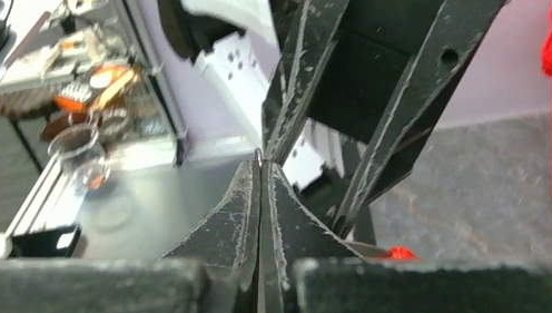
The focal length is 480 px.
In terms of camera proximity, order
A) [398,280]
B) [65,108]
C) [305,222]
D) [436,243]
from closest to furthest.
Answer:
[398,280]
[305,222]
[436,243]
[65,108]

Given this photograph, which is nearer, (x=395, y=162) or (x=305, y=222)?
(x=305, y=222)

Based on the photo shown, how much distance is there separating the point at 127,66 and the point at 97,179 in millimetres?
359

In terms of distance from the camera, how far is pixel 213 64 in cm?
53.5

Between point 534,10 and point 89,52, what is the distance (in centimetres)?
106.0

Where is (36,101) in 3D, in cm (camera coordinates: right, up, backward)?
(-75.6, 17.2, -148.2)

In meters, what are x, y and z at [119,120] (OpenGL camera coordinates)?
(-0.329, 0.076, -0.998)

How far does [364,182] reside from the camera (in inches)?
6.83

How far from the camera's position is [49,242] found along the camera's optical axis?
77.1 centimetres

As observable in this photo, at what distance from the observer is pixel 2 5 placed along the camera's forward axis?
22.24 inches

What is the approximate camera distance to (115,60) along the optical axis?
119.2 centimetres

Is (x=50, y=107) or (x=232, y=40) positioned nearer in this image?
(x=232, y=40)

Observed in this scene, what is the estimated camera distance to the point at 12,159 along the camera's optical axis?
8.231 ft

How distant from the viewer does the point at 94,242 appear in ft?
2.55

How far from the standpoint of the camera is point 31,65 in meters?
1.34

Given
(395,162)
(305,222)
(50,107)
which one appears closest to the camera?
(305,222)

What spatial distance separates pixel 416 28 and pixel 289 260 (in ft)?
0.51

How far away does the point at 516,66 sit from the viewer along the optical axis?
32.06 inches

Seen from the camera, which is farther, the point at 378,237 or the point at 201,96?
the point at 201,96

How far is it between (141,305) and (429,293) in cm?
1.9

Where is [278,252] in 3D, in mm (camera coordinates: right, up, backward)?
(0, -16, -83)

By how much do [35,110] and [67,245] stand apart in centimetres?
90.1

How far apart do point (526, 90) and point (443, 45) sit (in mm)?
762
